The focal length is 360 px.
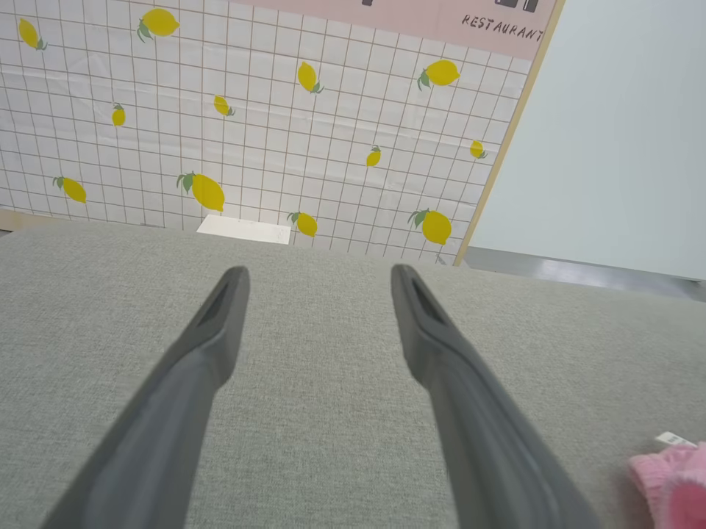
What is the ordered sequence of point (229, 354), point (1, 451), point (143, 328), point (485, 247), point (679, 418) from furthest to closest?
point (485, 247) → point (679, 418) → point (143, 328) → point (1, 451) → point (229, 354)

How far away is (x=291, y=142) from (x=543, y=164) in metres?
0.713

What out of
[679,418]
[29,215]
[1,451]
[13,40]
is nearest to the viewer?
[1,451]

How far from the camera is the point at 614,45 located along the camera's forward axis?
35.79 inches

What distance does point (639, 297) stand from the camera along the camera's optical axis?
19.33 inches

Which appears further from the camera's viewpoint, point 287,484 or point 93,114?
point 93,114

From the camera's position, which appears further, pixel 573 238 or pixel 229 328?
pixel 573 238

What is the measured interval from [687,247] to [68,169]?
184.2cm

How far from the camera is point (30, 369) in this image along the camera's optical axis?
199mm

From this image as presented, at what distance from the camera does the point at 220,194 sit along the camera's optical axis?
2.788 feet

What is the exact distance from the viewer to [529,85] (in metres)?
0.797

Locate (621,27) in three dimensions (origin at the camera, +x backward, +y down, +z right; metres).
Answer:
(-0.889, -0.566, 0.639)

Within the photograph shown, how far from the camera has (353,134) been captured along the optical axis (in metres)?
0.809

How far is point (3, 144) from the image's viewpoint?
723 mm

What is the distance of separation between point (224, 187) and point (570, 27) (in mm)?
905

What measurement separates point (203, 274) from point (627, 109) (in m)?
1.169

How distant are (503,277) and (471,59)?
0.532 meters

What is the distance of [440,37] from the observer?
72.8 cm

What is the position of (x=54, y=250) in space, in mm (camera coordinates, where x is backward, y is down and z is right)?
(-311, -13, -290)

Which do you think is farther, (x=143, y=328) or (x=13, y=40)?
(x=13, y=40)

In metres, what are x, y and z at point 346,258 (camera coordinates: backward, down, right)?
(-0.415, -0.007, -0.009)

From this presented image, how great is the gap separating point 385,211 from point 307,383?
72.2 centimetres

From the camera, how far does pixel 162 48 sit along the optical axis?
66.9 cm
